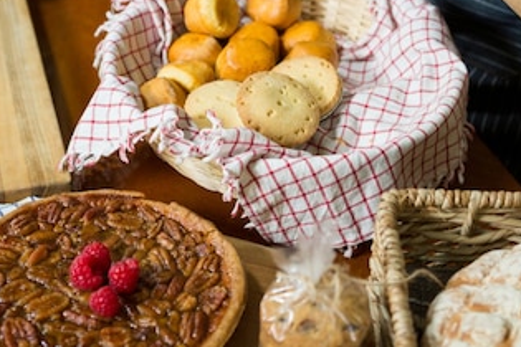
What distance is the red and white checkered cloth near (341, 152) from the camera at?
A. 0.3 m
B. 0.6 m
C. 2.3 m
D. 1.2 m
Answer: D
